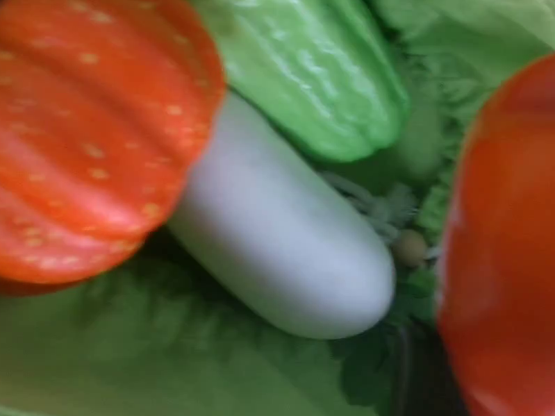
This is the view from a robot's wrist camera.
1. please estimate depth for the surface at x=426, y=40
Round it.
roughly 22 cm
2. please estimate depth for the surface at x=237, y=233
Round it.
roughly 20 cm
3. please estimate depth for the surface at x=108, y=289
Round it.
roughly 21 cm
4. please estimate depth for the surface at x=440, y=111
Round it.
roughly 27 cm
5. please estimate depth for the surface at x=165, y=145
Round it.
roughly 14 cm
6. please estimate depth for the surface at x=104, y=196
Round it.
roughly 13 cm
